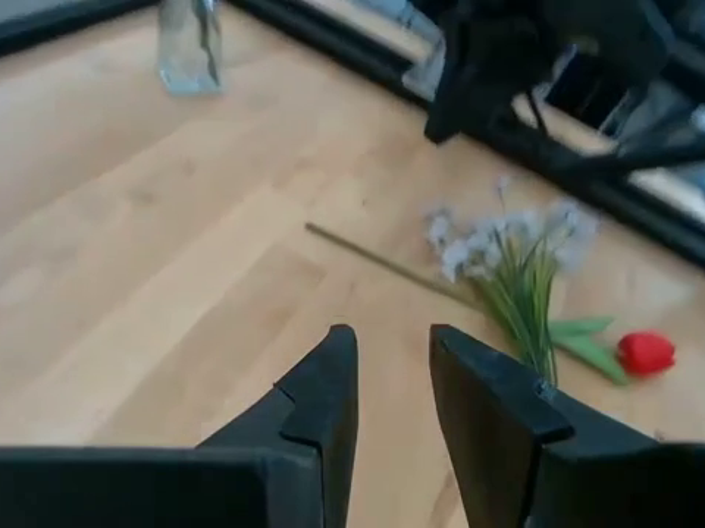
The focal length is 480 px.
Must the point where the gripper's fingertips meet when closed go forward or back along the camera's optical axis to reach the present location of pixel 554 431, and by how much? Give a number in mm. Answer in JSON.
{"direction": "back", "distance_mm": 50}

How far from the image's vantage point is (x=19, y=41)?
1.393ft

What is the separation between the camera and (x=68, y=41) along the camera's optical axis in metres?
0.45

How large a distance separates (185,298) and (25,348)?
95 mm

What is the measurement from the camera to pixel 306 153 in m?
0.45

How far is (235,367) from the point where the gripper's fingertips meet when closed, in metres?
0.21

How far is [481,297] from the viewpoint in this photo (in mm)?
400

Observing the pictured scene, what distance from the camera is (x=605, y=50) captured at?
0.23 meters

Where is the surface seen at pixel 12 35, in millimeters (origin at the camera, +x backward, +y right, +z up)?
(-418, -304, 204)

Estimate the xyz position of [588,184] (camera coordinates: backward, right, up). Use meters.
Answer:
(-0.539, 0.266, 0.090)

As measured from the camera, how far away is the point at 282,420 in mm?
63

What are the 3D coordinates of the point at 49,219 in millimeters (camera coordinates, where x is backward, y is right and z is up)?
(-329, -213, 31)

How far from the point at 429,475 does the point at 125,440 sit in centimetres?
18.0

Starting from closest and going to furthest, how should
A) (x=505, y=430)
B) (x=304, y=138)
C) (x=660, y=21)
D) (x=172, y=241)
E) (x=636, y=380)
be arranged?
1. (x=505, y=430)
2. (x=660, y=21)
3. (x=172, y=241)
4. (x=636, y=380)
5. (x=304, y=138)

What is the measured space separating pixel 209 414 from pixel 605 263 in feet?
1.35

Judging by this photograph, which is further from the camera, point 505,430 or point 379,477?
point 379,477

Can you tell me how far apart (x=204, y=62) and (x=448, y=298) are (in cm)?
31.4

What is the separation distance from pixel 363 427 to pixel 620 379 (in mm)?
229

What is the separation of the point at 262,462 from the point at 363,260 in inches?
14.04

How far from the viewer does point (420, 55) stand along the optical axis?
622mm

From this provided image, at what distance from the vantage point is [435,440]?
311mm

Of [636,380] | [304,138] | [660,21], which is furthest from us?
[304,138]

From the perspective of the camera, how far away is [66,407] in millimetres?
259

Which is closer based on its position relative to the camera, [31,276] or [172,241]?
[31,276]

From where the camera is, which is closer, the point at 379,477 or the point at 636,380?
the point at 379,477

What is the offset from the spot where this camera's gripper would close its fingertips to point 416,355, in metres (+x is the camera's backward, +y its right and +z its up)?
(-0.239, 0.038, -0.047)

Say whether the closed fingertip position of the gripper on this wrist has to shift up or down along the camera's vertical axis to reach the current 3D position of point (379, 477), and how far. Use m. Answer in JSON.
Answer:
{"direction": "down", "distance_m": 0.109}
